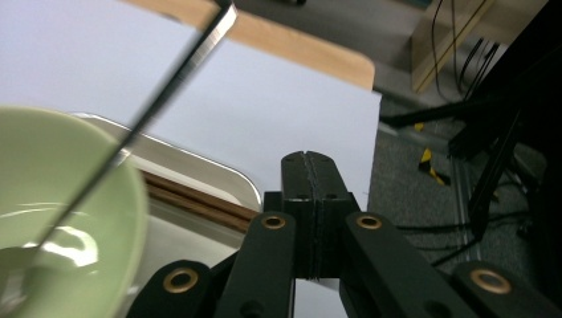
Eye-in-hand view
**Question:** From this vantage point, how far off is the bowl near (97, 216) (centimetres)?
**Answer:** 14.2 cm.

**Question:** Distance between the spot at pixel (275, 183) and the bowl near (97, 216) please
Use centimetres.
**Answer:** 10.6 cm.

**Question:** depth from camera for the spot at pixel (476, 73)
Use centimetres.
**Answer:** 147.1 cm.

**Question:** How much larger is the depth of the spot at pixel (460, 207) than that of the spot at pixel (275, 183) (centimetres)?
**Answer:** 81.8 cm.

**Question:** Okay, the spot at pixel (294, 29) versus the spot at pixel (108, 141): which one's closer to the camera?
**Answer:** The spot at pixel (108, 141).

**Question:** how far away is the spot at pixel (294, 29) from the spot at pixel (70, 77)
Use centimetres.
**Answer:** 142.3 cm.

